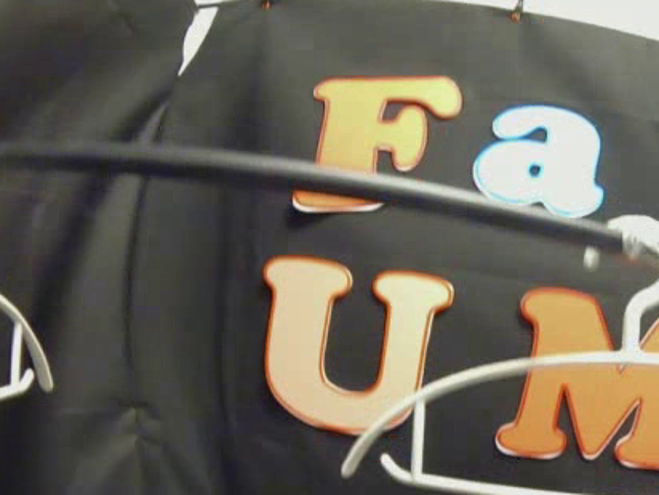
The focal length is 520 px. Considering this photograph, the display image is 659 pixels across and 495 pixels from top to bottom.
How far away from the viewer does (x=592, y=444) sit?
704 millimetres

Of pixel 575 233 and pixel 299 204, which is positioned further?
pixel 299 204

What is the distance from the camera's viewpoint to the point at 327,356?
84.2 cm

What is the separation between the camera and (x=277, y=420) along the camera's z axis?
0.858 m

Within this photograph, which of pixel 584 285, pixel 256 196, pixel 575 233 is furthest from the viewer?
pixel 256 196

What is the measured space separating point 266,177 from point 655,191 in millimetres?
806

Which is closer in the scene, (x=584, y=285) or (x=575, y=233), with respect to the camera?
(x=575, y=233)

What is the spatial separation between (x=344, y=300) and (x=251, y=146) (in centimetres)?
40.1

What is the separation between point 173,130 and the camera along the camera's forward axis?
102.1 cm

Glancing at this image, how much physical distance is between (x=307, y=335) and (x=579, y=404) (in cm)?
47.7

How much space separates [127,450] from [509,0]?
4.248ft

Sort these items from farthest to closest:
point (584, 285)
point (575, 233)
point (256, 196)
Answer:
point (256, 196), point (584, 285), point (575, 233)

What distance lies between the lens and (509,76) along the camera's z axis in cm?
90.8

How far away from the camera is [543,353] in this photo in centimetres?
75.5

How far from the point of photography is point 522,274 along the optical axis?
0.791 metres

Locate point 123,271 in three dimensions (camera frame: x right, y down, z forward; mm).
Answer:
(-373, 27, 869)

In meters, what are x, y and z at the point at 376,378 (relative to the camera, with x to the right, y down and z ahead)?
(0.073, 0.242, 0.814)

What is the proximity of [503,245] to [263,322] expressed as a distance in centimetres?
43.8

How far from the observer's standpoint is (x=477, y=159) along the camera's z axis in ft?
2.885

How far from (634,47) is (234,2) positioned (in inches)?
35.69

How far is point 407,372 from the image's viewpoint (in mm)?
805

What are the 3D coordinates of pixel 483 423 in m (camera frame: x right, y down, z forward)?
(0.248, 0.331, 0.772)
